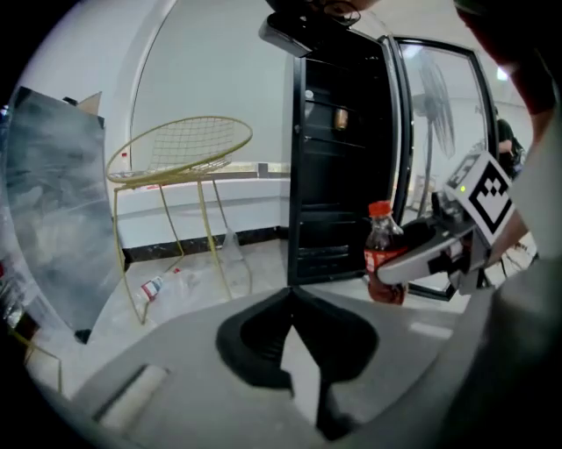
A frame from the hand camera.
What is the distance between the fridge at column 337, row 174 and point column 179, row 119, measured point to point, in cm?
103.4 cm
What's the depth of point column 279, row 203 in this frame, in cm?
83.0 cm
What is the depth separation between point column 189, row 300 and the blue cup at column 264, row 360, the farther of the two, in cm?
Not in view
